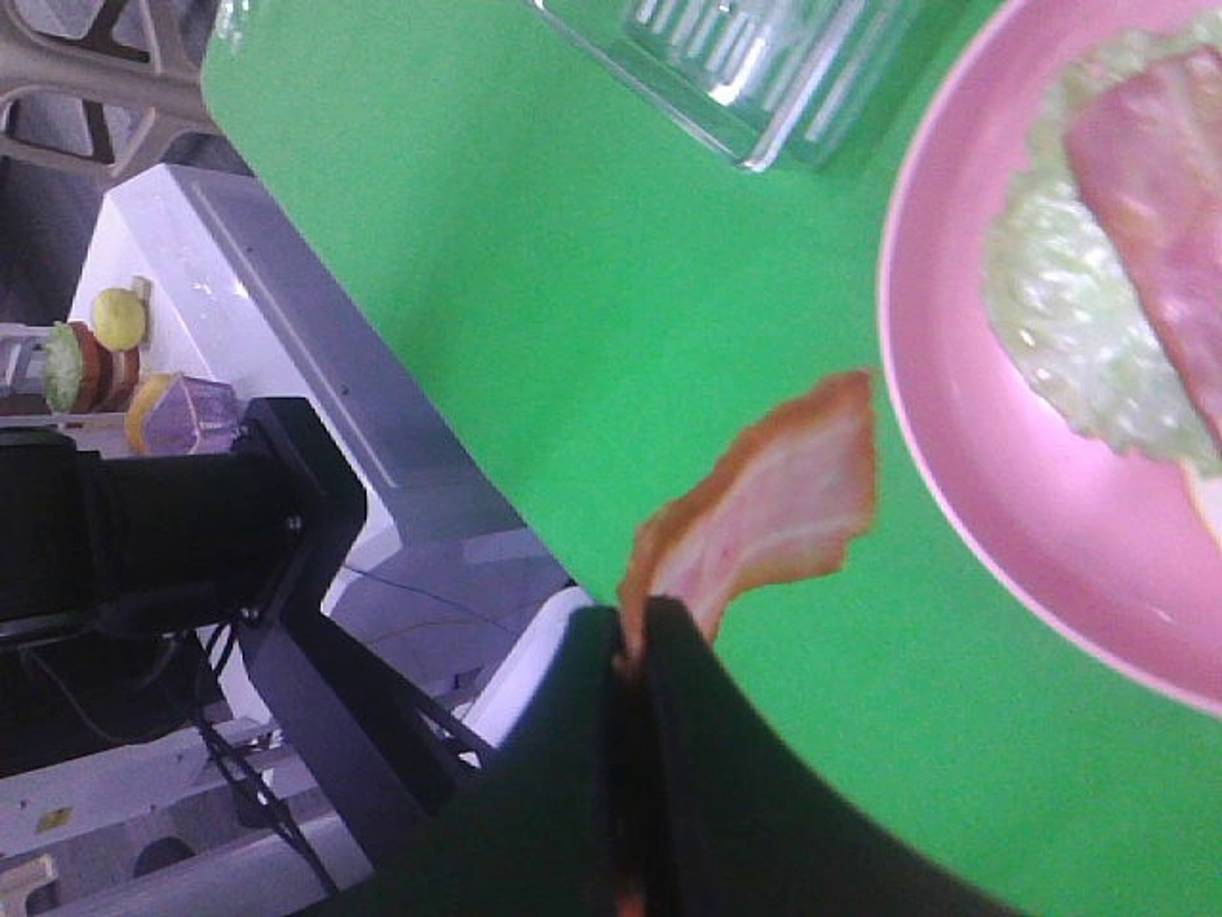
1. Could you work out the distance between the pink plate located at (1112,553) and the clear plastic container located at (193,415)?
38 inches
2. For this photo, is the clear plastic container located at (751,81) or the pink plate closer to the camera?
The pink plate
